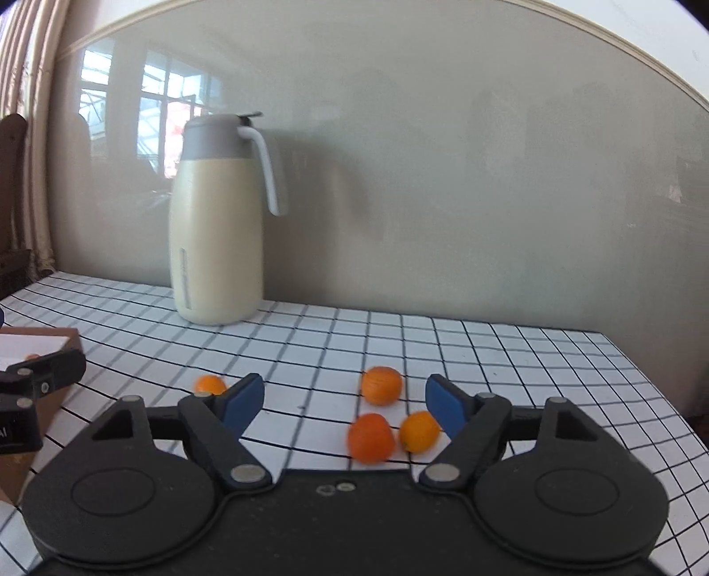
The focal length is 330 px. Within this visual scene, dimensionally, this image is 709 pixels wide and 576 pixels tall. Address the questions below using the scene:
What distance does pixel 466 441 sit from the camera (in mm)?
68

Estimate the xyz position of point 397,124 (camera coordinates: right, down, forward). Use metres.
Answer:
(0.073, -0.257, 0.429)

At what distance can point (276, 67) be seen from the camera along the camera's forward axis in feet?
1.353

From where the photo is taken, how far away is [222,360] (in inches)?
13.74

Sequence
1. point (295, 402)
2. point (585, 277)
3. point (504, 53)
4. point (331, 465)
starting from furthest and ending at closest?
point (585, 277) → point (504, 53) → point (295, 402) → point (331, 465)

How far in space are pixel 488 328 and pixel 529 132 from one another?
31.4 centimetres

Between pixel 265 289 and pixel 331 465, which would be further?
pixel 265 289

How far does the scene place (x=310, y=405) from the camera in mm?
296

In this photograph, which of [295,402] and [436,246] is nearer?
[295,402]

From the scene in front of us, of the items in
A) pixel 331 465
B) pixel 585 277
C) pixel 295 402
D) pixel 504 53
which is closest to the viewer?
pixel 331 465

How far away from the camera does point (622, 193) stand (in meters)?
0.405

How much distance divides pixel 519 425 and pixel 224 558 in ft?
0.258

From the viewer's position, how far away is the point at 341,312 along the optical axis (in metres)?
0.490

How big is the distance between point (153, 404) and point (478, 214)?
0.486 metres

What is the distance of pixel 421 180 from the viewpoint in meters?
0.454

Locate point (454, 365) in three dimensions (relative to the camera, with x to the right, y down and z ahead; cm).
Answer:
(12.7, 7.6, 37.1)

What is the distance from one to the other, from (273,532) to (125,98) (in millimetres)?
719

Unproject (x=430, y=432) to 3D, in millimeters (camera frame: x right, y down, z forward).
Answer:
(64, 101, 236)

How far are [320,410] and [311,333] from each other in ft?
0.475

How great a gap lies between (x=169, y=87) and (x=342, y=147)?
34.3 centimetres

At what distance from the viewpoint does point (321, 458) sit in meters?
0.237

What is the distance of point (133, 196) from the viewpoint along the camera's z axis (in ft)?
1.678
